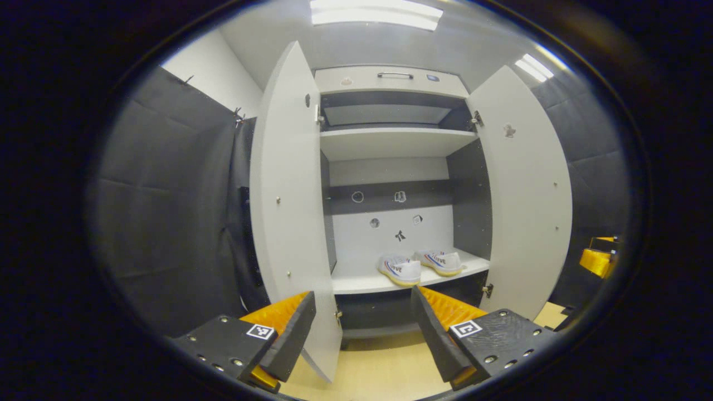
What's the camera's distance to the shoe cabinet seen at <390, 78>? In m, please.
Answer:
0.431 m
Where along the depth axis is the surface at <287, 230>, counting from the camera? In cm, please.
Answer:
21.1 cm
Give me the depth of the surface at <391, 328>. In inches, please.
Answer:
20.9 in
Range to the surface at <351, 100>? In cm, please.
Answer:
51.1 cm
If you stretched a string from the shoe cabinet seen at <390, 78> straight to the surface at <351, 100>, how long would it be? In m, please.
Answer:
0.162 m
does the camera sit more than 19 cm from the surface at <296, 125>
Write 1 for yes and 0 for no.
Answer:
1
